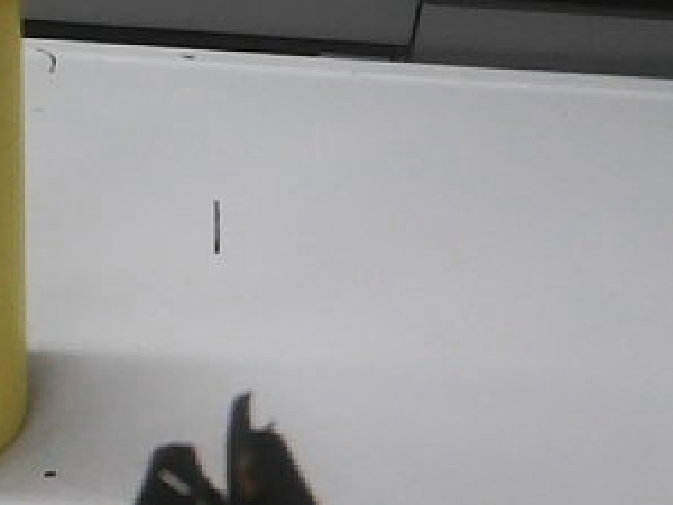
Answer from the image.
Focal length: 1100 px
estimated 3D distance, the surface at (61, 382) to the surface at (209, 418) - 4.9 cm
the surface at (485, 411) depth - 36.7 cm
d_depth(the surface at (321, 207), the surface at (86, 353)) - 9.8 cm
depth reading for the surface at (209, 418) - 34.4 cm
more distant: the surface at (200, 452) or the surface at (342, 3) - The surface at (342, 3)
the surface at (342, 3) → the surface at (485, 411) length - 27.2 cm
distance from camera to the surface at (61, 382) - 34.6 cm
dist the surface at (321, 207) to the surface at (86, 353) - 13.5 cm
